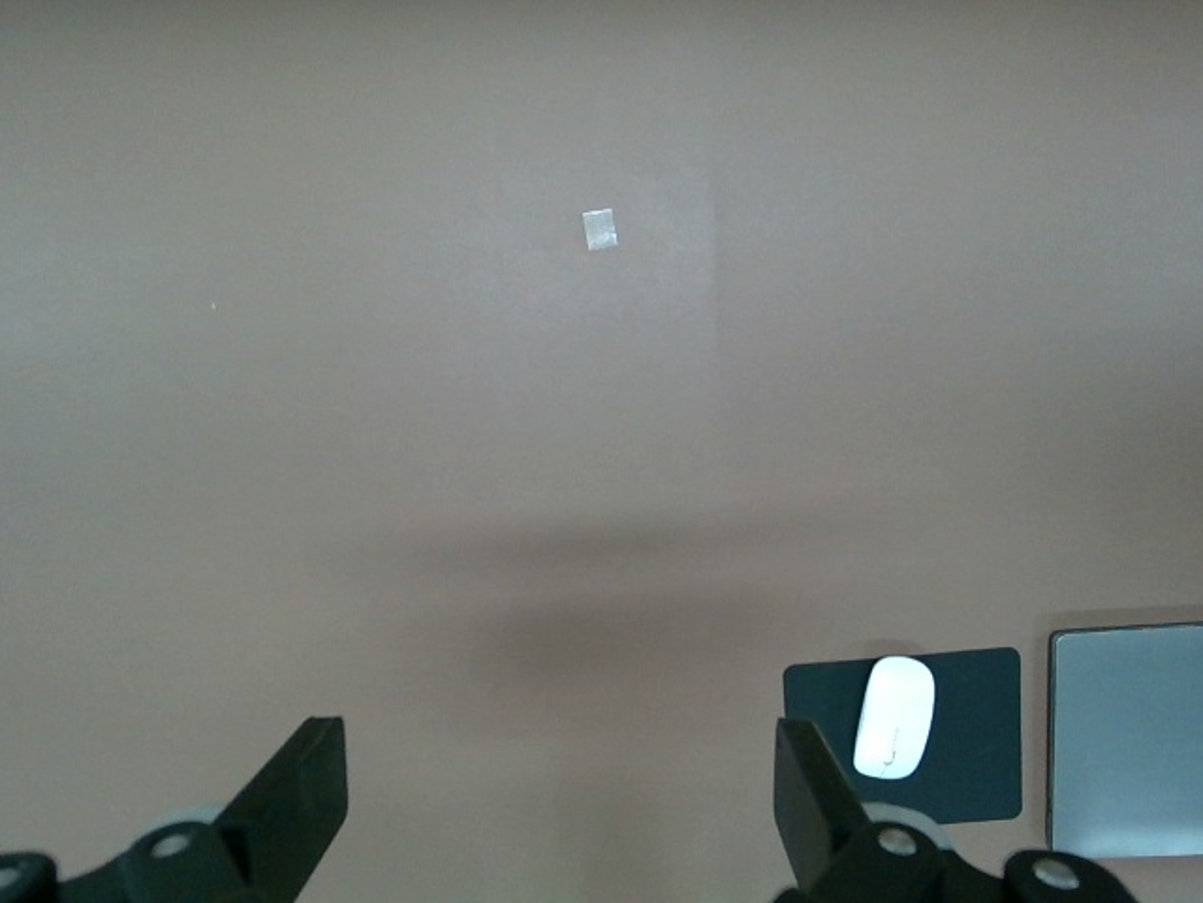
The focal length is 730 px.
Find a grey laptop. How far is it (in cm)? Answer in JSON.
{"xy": [1124, 685], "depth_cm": 62.7}
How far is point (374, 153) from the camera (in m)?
0.580
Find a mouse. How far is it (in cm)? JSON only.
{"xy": [899, 695], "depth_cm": 62.1}
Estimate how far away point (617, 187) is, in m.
0.581
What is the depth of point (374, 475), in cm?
62.0
